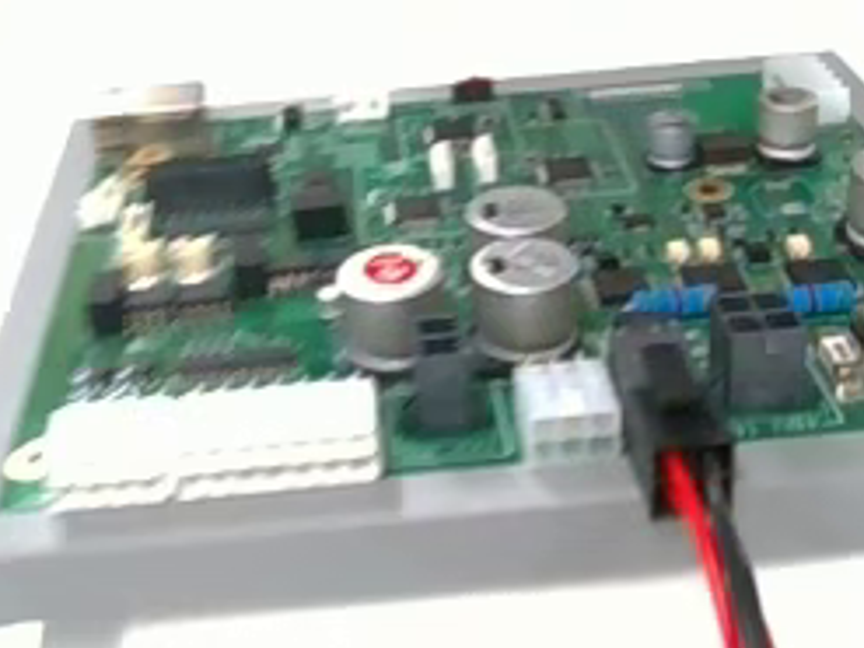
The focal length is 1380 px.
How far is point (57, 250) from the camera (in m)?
0.284
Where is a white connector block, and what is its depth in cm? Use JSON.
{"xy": [557, 415], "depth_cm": 21.1}
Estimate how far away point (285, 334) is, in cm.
25.1
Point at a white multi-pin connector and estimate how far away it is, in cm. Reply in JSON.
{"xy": [124, 453], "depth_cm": 21.1}
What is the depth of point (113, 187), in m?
0.298
